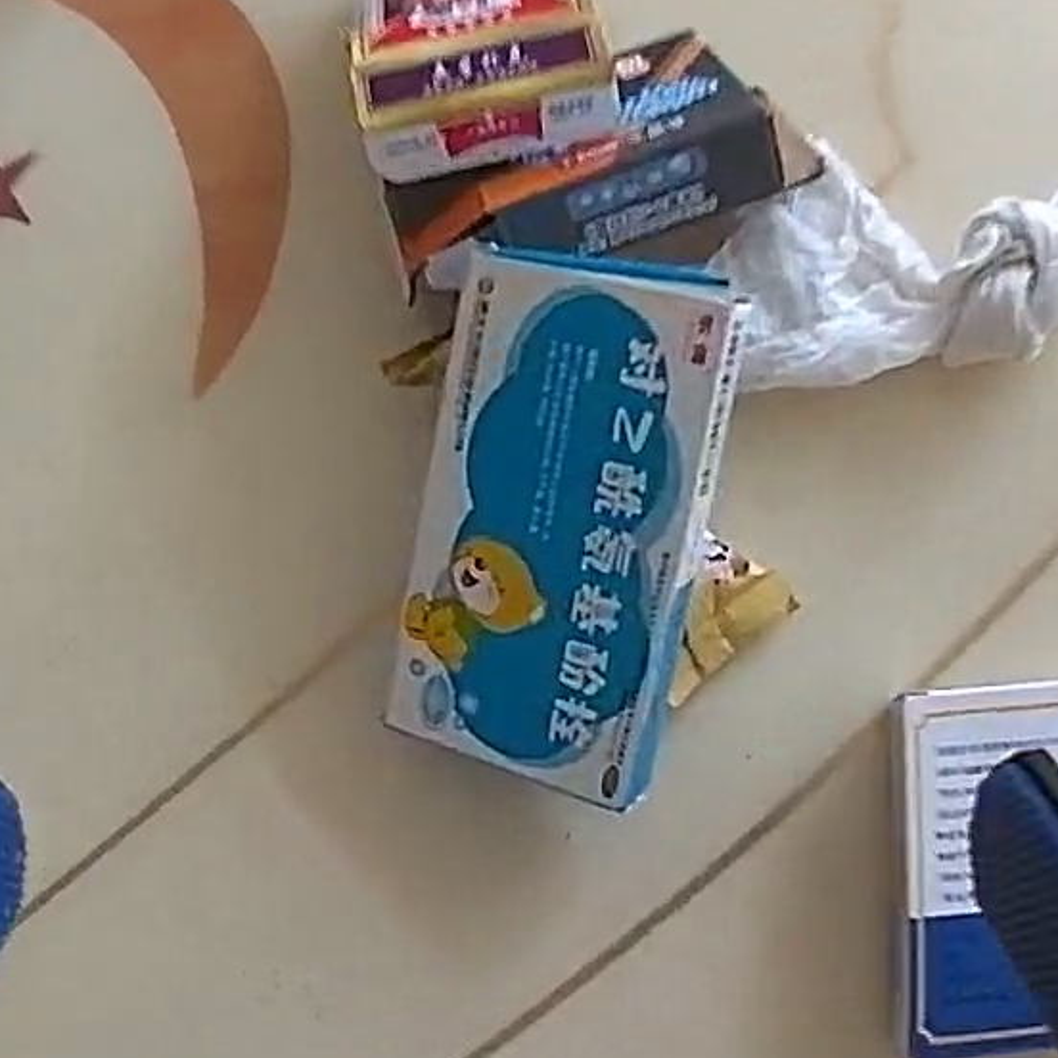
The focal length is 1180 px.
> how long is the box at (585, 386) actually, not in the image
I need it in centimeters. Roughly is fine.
My estimate is 11cm.
